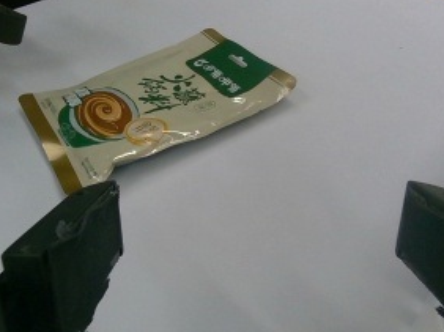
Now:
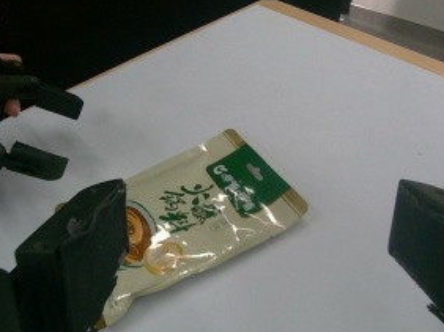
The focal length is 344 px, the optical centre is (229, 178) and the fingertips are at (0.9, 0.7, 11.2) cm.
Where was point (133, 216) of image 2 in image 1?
[109, 99]
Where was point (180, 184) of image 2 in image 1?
[159, 74]
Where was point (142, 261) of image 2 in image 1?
[122, 134]
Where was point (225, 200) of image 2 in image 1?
[209, 86]
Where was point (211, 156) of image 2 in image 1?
[190, 52]
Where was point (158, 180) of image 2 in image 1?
[135, 71]
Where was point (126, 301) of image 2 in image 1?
[107, 170]
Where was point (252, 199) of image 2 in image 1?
[237, 83]
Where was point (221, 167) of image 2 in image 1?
[201, 60]
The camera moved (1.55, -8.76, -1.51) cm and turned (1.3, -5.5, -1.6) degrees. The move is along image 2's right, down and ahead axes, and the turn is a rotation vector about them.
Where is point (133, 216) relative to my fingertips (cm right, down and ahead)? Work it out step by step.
In image 1: (109, 99)
Lens distortion: small
Without the rotation = (109, 99) rotated by (-1.3, 5.5, 1.6) degrees = (147, 106)
Parallax in y = 106 - 216 = -110 px
Pixels from centre = 106 - 178 = -72 px
Depth = (focal length * move down - pixels from centre * move ahead) / parallax = (344 * (-8.76) - (-72) * (-1.51)) / (-110) = (-3013.44 - 108.72) / (-110) = -3122.16 / (-110) = 28.4 cm
Right of the camera = (x - centre x) * depth / focal length = (133 - 229) * 28.4 / 344 = -7.9 cm
Down from the camera = (y - centre y) * depth / focal length = (216 - 178) * 28.4 / 344 = 3.1 cm
From the fingertips = (right, down, depth) - fingertips = (-7.9, 3.1, 28.4) - (0.9, 0.7, 11.2) = (-8.8, 2.4, 17.2) cm
Would closing now pinch that exact spot? no
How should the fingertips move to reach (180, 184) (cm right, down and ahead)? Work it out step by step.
In image 1: (159, 74)
Lens distortion: small
Without the rotation = (159, 74) rotated by (-1.3, 5.5, 1.6) degrees = (196, 82)
Parallax in y = 82 - 184 = -102 px
Pixels from centre = 82 - 178 = -96 px
Depth = (focal length * move down - pixels from centre * move ahead) / parallax = (344 * (-8.76) - (-96) * (-1.51)) / (-102) = (-3013.44 - 144.96) / (-102) = -3158.4 / (-102) = 31.0 cm
Right of the camera = (x - centre x) * depth / focal length = (180 - 229) * 31.0 / 344 = -4.4 cm
Down from the camera = (y - centre y) * depth / focal length = (184 - 178) * 31.0 / 344 = 0.5 cm
From the fingertips = (right, down, depth) - fingertips = (-4.4, 0.5, 31.0) - (0.9, 0.7, 11.2) = (-5.3, -0.2, 19.8) cm
Would closing now pinch that exact spot? no
